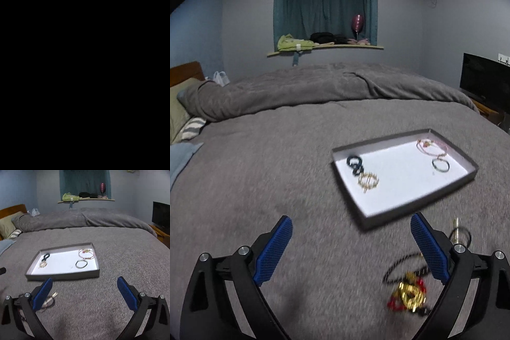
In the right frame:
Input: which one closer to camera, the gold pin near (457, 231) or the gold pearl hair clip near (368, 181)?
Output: the gold pin
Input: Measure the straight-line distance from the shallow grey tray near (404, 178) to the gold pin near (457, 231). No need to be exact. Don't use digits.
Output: fifteen centimetres
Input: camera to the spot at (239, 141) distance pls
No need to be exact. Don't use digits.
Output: forty-eight centimetres
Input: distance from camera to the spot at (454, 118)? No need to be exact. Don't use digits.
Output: fifty-five centimetres
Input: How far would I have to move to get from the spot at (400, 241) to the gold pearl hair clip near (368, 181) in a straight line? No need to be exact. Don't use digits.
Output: fourteen centimetres
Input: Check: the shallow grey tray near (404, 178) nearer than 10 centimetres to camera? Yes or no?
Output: no
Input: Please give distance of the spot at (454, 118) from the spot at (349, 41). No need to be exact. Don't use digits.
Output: two hundred twenty-nine centimetres
